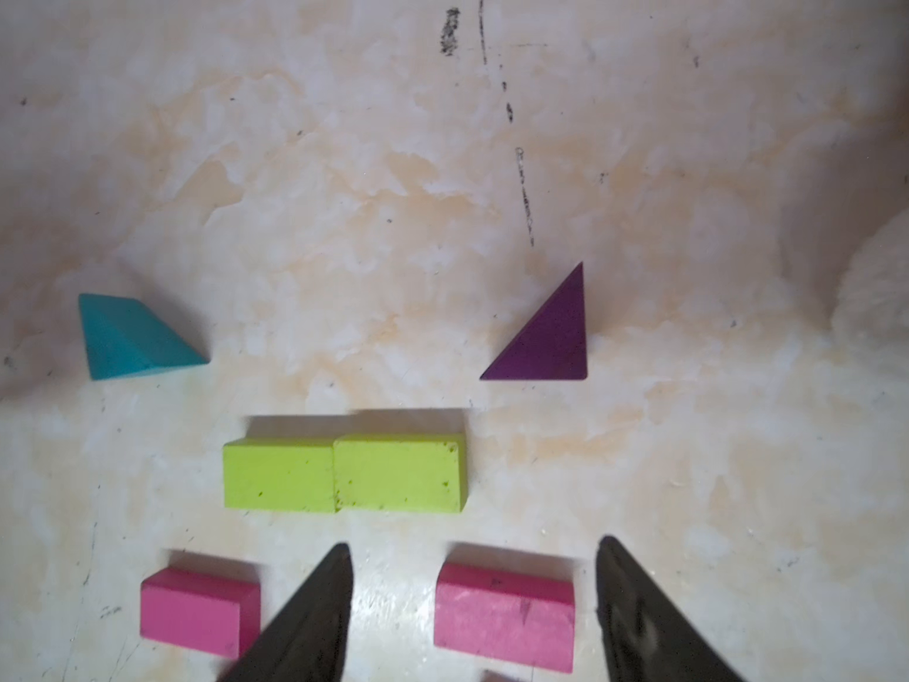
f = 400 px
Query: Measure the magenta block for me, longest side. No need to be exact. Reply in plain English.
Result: A ruler laid along the magenta block would read about 6 cm.
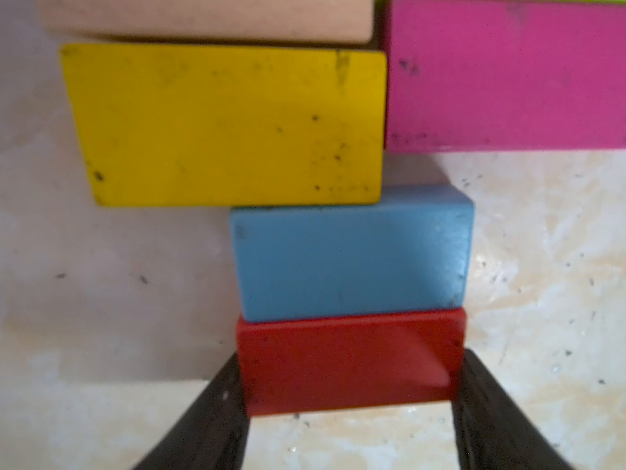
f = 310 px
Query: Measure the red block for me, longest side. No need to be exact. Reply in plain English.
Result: A ruler laid along the red block would read about 6 cm.
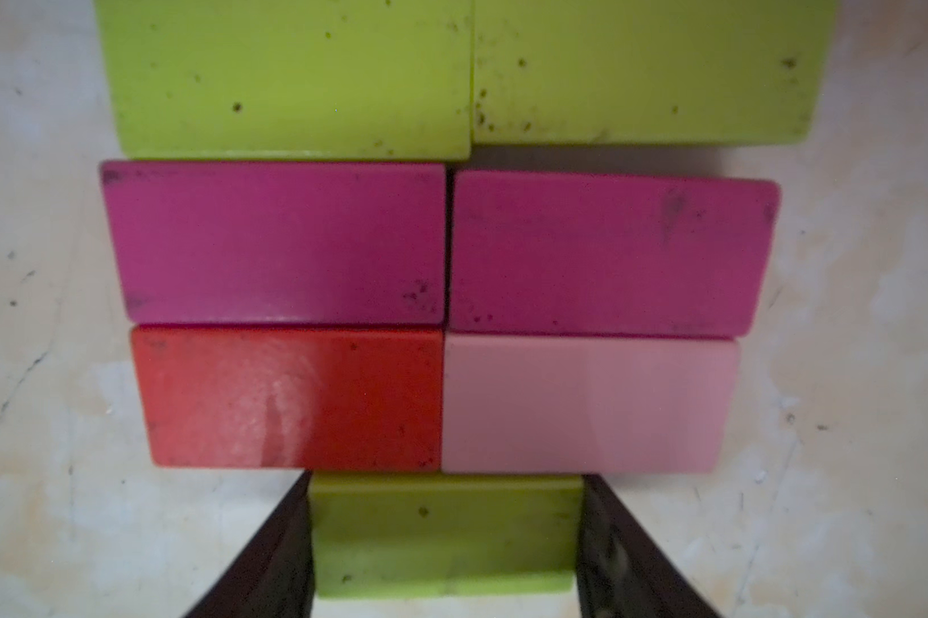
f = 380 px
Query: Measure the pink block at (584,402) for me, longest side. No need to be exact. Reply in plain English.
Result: A ruler laid along the pink block at (584,402) would read about 6 cm.
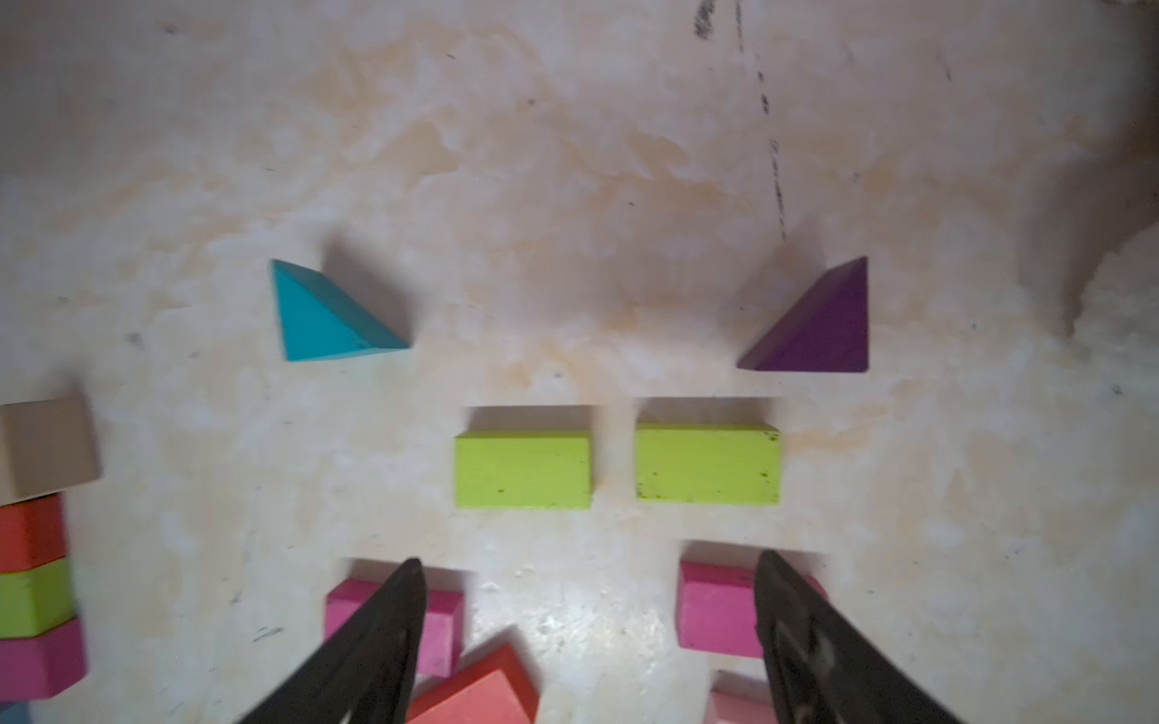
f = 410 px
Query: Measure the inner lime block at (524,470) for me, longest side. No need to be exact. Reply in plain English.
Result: A ruler laid along the inner lime block at (524,470) would read about 6 cm.
